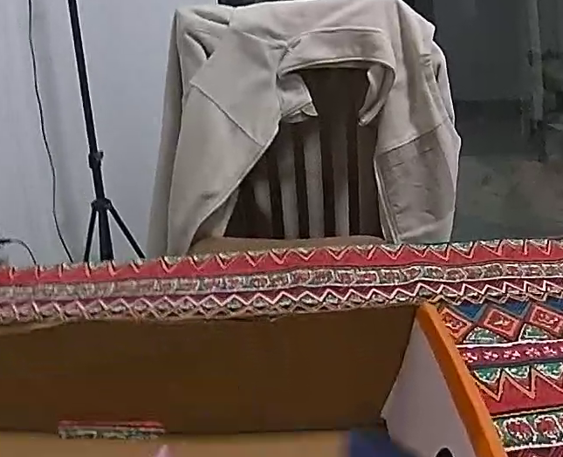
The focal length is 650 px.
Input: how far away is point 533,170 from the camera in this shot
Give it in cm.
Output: 216.6 cm
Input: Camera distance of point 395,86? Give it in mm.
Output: 1135 mm
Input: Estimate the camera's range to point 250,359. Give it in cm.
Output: 30.9 cm
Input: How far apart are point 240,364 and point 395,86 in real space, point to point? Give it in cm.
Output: 91.3 cm
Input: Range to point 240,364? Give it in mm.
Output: 310 mm
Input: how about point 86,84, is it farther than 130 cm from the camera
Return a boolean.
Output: True
